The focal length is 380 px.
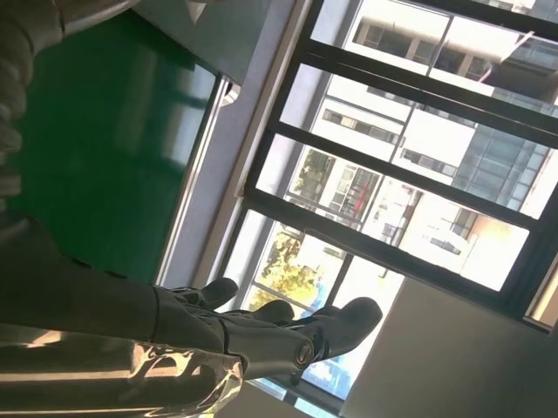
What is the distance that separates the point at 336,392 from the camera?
2.705 meters

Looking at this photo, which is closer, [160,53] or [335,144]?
[160,53]

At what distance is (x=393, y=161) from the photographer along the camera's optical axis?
2.756 meters

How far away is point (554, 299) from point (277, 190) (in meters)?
2.006

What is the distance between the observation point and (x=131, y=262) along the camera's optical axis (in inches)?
28.87

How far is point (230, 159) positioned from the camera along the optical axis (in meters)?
2.597

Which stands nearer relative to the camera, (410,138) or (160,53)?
(160,53)

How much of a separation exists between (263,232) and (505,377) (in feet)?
6.279

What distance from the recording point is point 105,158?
0.568m

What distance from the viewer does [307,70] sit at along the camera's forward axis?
9.546ft

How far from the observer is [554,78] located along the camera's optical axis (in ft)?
8.189

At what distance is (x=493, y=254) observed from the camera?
2.540 m

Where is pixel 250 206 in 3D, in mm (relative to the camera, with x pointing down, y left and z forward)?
(-16, 216, 2875)

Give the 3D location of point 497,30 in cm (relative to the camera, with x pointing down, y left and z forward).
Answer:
(-125.0, -152.3, 261.4)

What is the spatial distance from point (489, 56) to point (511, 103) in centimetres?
38.3

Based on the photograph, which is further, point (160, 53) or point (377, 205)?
point (377, 205)

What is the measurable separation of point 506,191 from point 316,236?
4.356ft

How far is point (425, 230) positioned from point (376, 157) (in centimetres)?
63.7

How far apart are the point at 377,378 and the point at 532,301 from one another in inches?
44.50

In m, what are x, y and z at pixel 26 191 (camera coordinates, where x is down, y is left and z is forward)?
(-0.022, 0.314, 0.462)

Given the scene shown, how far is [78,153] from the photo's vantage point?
51.6 centimetres
